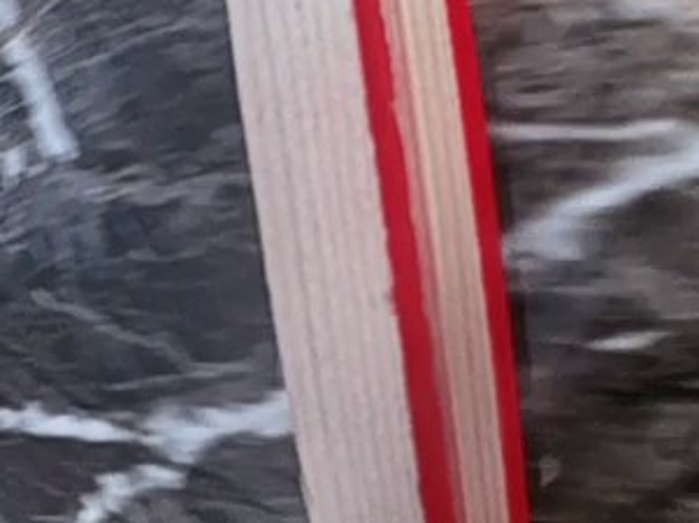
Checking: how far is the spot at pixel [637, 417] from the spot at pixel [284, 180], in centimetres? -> 5.1 centimetres
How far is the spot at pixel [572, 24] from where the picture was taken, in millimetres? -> 86 millimetres
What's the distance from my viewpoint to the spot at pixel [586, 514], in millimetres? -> 98 millimetres
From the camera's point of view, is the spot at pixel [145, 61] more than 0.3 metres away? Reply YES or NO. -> NO
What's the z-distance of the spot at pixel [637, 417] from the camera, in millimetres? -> 92 millimetres
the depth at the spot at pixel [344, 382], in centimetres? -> 8.2 centimetres
